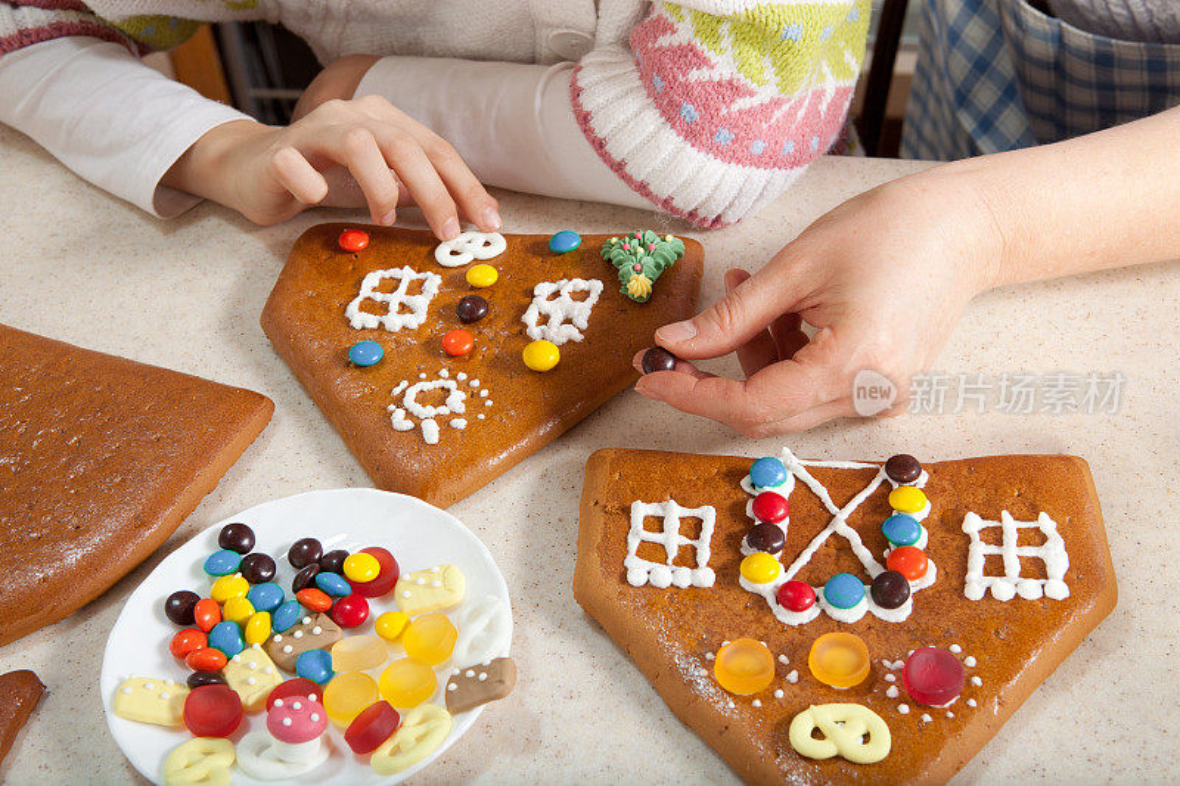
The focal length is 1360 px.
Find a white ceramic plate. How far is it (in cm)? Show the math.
Position in the image: (275, 538)
Edges: (103, 698), (463, 527)
Size in the image = sqrt((463 - 103)^2 + (698 - 527)^2) = 399 px
True size ≈ 16.4 cm
Depth = focal length * true size / size in the image = 1360 * 16.4 / 399 = 55.9 cm
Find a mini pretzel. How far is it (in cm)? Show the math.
Position in the image: (841, 733)
Edges: (791, 727), (891, 738)
Size in the image = sqrt((891 - 791)^2 + (738 - 727)^2) = 101 px
True size ≈ 3.6 cm
Depth = focal length * true size / size in the image = 1360 * 3.6 / 101 = 48.5 cm
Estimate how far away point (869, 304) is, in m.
0.581
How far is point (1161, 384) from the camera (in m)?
0.627
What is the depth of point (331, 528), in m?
0.571
